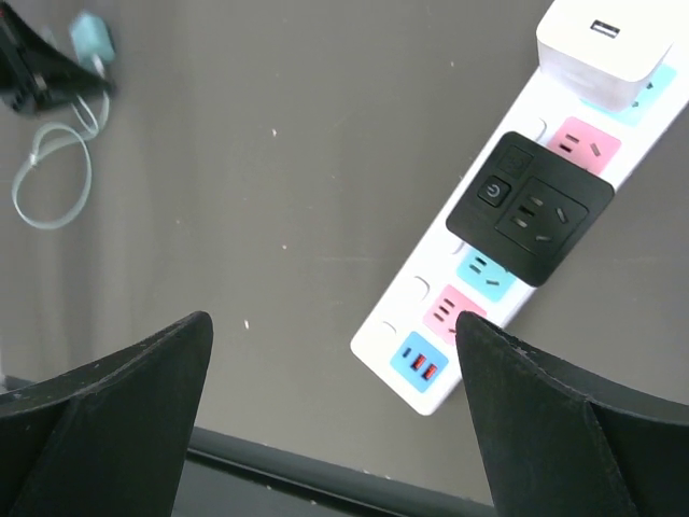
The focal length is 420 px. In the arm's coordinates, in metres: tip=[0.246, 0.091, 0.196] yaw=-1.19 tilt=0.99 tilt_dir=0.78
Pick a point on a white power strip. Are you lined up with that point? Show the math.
White power strip: at (446, 279)
Where the gripper would land if lowered straight down: (451, 294)
Offset right in the image ≈ -0.004 m
Offset up in the image ≈ 0.009 m
Image right, in the arm's axes = (cos(yaw), sin(yaw)) = (cos(-1.19), sin(-1.19)) = (0.372, -0.928)
Image up, in the arm's axes = (-sin(yaw), cos(yaw)) = (0.928, 0.372)
Move = offset right × image right + offset up × image up = -0.004 × (0.372, -0.928) + 0.009 × (0.928, 0.372) = (0.007, 0.007) m
New position = tip + move = (0.246, 0.091) + (0.007, 0.007) = (0.253, 0.098) m
Distance to move = √(0.007² + 0.007²) = 0.010 m
Lined up (within 0.02 m)? 0.010 < 0.02, so yes
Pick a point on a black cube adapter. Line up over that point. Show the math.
Black cube adapter: at (530, 204)
Where the gripper would land if lowered straight down: (451, 294)
Offset right in the image ≈ 0.054 m
Offset up in the image ≈ 0.049 m
Image right, in the arm's axes = (cos(yaw), sin(yaw)) = (cos(-1.19), sin(-1.19)) = (0.372, -0.928)
Image up, in the arm's axes = (-sin(yaw), cos(yaw)) = (0.928, 0.372)
Move = offset right × image right + offset up × image up = 0.054 × (0.372, -0.928) + 0.049 × (0.928, 0.372) = (0.066, -0.032) m
New position = tip + move = (0.246, 0.091) + (0.066, -0.032) = (0.312, 0.059) m
Distance to move = √(0.066² + (-0.032)²) = 0.073 m
Lined up already (within 0.02 m)? 0.073 ≥ 0.02, so no
